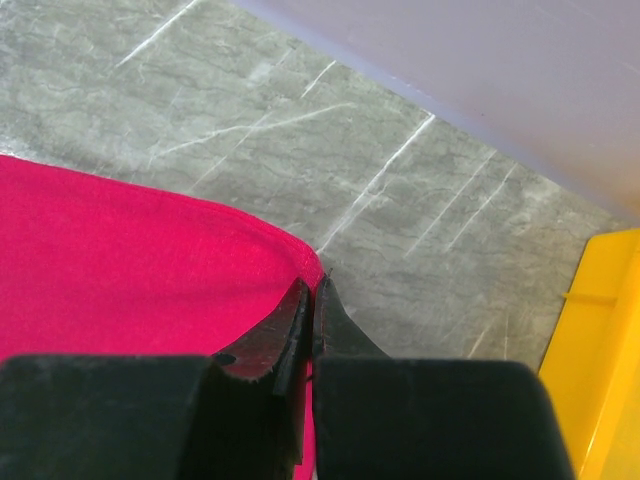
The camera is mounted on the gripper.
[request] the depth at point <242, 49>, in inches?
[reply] Around 8.8 inches.
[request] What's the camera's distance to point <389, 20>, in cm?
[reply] Around 19.7 centimeters.
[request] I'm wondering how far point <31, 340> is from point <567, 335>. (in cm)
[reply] Around 29.7 centimeters.
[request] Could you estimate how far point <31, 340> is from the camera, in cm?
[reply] Around 20.0 centimeters.
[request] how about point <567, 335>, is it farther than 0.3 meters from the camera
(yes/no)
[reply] No.
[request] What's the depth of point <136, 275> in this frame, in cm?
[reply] Around 20.7 centimeters.
